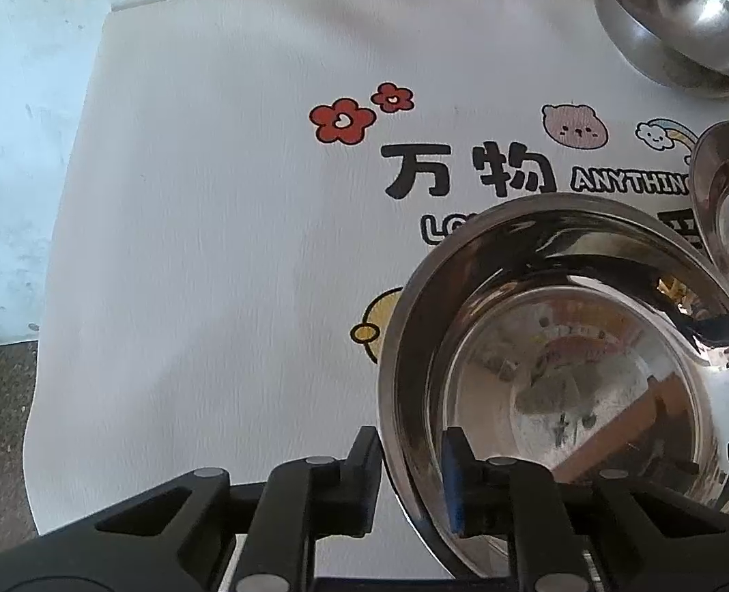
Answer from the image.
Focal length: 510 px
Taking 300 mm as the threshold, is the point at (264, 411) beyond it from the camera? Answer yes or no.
No
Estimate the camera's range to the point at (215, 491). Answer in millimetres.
About 86 mm
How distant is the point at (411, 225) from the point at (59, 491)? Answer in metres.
About 0.201 m
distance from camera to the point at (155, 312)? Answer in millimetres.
About 216 mm
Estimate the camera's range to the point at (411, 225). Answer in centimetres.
About 23.4 cm
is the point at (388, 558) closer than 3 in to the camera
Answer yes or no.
No
